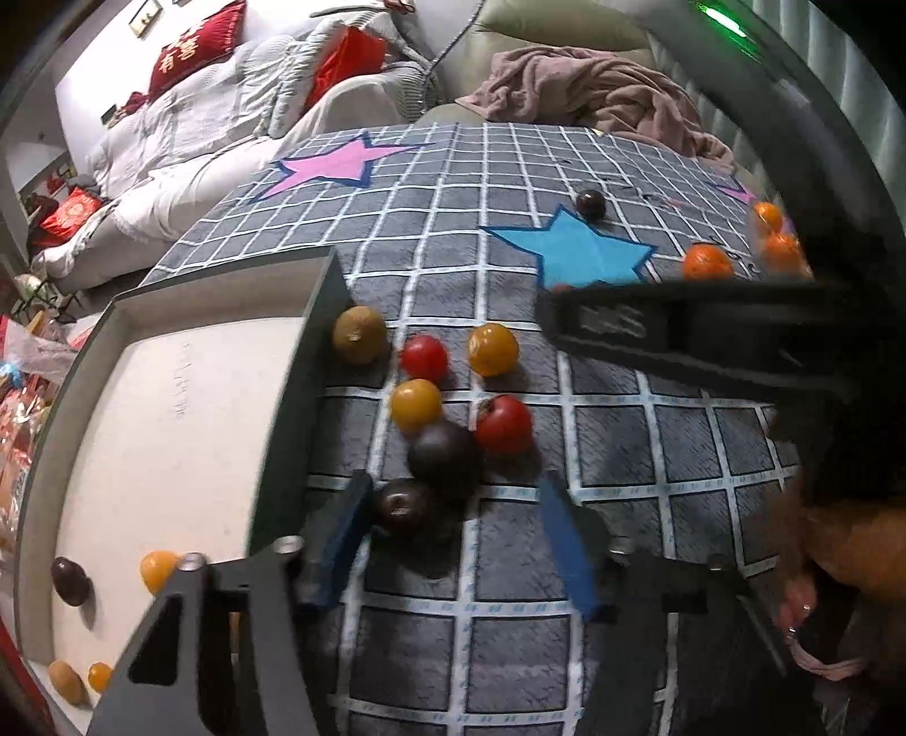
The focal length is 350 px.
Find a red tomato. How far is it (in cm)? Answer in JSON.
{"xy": [504, 420], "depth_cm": 12.0}
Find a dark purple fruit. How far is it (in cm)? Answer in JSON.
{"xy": [445, 453], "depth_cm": 11.5}
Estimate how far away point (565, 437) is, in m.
0.136
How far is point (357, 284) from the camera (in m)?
0.195
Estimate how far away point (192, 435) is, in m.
0.136
